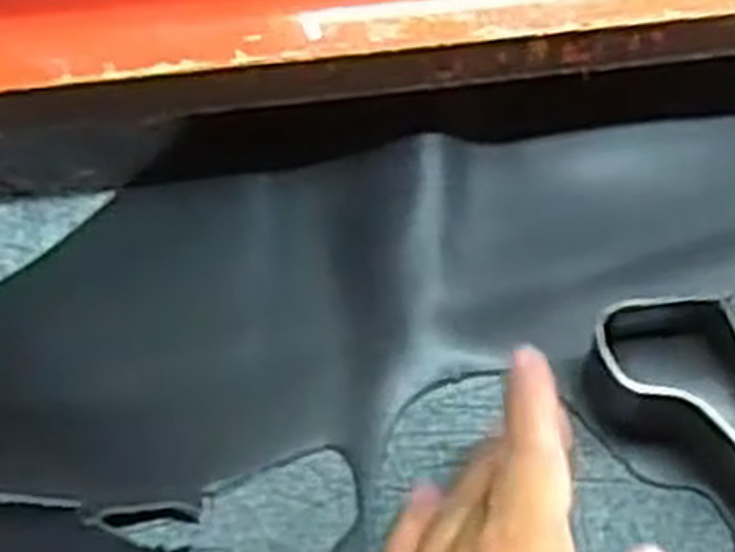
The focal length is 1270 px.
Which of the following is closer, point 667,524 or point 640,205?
point 667,524

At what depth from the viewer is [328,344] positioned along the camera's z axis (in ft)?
1.468

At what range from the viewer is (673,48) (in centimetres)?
44.4

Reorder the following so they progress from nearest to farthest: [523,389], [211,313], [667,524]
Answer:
[523,389] → [667,524] → [211,313]

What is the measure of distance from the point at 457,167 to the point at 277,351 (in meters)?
0.098

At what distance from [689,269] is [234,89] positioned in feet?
0.572

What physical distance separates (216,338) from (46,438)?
0.217 feet

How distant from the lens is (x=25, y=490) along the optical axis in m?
0.410

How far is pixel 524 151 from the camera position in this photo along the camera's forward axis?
486 millimetres

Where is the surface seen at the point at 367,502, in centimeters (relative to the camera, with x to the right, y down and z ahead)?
(0.0, 7.4, 41.8)

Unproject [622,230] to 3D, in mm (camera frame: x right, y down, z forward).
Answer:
(95, -17, 464)

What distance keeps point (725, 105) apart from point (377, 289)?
214 mm

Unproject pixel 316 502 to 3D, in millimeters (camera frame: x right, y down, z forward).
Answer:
(-16, 74, 419)

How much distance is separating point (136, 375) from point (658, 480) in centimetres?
18.0

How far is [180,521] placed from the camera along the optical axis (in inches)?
16.27

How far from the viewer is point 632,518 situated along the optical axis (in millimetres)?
412

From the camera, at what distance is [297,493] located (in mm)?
421

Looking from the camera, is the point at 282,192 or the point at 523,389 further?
the point at 282,192

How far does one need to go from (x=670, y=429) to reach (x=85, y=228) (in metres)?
0.223

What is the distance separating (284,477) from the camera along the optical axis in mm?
424

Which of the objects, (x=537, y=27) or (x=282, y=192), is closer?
(x=537, y=27)

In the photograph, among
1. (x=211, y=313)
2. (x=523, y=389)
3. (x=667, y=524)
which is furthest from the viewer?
(x=211, y=313)

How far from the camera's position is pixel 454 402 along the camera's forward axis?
1.424ft
